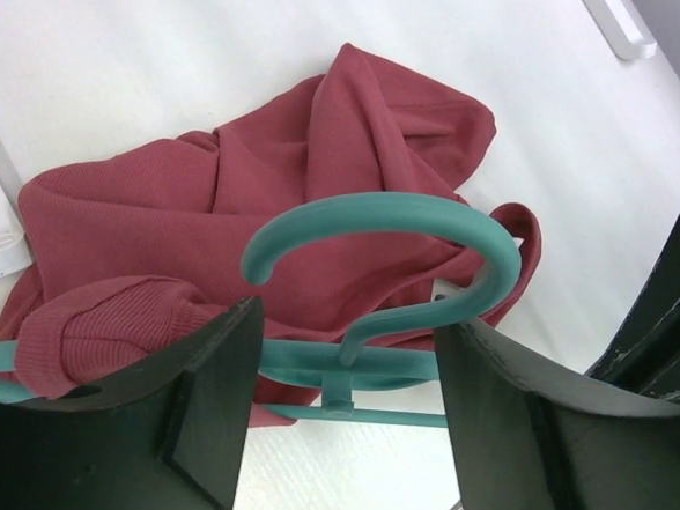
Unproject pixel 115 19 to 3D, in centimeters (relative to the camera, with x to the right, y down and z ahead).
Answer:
(-15.0, -15.7, 29.7)

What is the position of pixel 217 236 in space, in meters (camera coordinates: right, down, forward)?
(-0.064, -0.010, 0.239)

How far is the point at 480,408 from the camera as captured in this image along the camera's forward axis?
98 mm

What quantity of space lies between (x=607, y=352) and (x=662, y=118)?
1.520 ft

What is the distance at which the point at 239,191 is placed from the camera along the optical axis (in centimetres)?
26.3

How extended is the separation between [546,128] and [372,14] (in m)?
0.198

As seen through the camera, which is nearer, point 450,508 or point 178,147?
point 178,147

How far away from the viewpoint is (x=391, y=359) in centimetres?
14.6

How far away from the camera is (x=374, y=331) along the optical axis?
128 mm

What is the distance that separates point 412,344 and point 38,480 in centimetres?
26.1

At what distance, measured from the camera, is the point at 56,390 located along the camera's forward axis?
0.475 ft

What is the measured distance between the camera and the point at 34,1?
11.03 inches

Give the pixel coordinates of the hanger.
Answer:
(371, 219)

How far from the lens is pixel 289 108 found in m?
0.316

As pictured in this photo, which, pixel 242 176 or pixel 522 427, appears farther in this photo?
pixel 242 176

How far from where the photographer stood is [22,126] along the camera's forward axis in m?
0.260

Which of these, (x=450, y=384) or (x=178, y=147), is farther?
(x=178, y=147)

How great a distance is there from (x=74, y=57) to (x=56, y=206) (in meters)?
0.121
